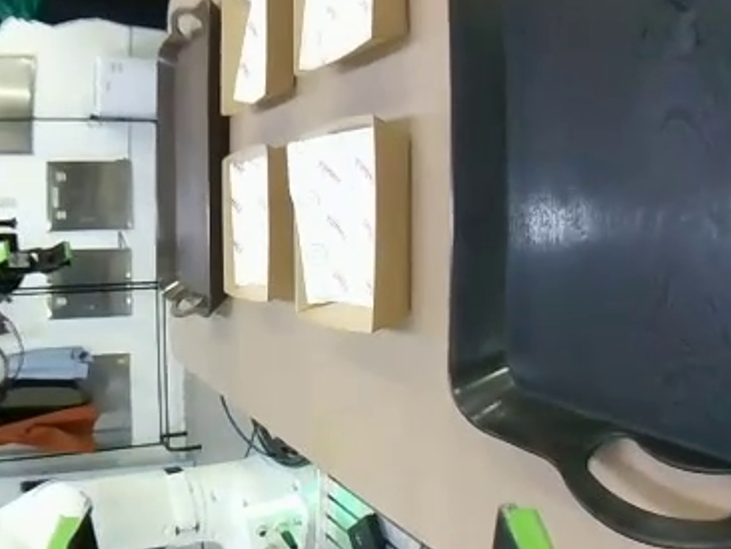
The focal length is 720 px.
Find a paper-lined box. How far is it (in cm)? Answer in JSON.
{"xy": [258, 198], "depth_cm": 69.3}
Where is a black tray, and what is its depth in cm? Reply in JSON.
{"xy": [684, 14], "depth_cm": 24.7}
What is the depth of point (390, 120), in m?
0.48
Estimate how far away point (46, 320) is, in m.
4.00
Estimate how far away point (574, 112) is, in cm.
31.6
